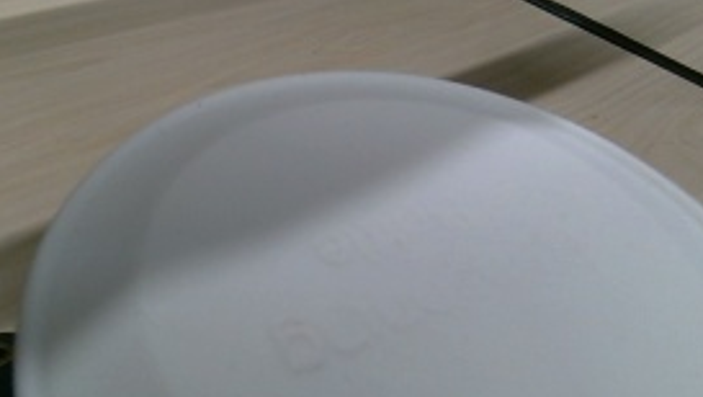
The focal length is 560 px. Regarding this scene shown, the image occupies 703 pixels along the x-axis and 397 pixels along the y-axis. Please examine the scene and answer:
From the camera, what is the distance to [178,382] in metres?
0.062

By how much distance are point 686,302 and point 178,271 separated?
6.9 cm

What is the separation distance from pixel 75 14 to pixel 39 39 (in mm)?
37

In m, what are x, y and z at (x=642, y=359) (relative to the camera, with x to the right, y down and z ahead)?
(0.036, 0.020, 0.073)

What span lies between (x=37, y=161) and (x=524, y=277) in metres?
0.232

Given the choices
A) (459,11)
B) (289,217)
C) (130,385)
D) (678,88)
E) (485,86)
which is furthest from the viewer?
(459,11)

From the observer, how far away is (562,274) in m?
0.081

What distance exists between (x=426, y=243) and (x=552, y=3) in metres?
0.409

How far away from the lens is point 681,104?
0.354m

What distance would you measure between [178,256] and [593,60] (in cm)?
36.7

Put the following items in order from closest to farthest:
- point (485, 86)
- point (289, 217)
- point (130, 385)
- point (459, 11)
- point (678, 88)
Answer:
1. point (130, 385)
2. point (289, 217)
3. point (485, 86)
4. point (678, 88)
5. point (459, 11)

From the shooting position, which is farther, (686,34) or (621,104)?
(686,34)

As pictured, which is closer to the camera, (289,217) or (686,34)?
(289,217)

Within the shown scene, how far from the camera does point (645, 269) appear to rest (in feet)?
0.275

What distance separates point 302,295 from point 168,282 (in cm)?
1.8

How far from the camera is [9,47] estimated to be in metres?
0.303

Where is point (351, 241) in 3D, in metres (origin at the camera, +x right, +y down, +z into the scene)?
(0.000, 0.006, 0.081)

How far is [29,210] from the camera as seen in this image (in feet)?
0.716

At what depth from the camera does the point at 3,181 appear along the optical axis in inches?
8.94

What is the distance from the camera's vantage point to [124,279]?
7.1 centimetres

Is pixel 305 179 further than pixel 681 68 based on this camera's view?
No

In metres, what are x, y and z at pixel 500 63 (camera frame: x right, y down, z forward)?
(0.092, -0.084, 0.363)

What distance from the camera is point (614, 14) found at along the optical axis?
442 millimetres
